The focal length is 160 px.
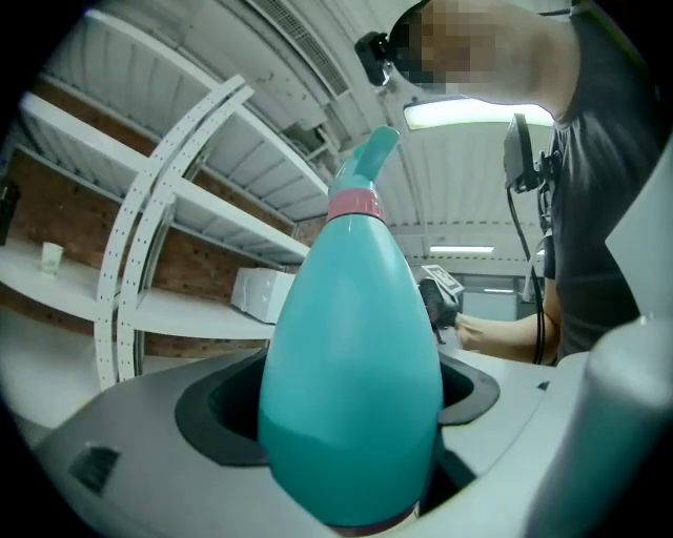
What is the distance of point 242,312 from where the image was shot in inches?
30.47

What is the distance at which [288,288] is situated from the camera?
748mm

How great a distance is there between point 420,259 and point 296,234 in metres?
4.017

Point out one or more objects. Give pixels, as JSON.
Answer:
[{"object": "dark shirt", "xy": [589, 210]}]

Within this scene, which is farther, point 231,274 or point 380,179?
point 380,179

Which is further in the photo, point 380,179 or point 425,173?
point 380,179

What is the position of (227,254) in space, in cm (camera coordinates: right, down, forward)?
(-84.5, -10.8, 102.9)

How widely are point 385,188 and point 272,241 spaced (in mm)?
2063

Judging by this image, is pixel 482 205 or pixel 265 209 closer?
pixel 265 209

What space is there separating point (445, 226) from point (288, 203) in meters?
2.758

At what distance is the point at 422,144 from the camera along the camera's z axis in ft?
4.408

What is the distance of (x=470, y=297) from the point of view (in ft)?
12.066

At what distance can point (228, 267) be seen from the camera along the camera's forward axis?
1040 mm

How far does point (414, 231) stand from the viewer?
111.69 inches

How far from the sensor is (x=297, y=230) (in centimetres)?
148.0

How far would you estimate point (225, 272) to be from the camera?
102.0 centimetres

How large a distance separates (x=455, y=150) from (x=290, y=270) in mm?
2123

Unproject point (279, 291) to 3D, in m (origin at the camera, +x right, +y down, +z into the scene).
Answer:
(-0.291, 0.103, 0.704)
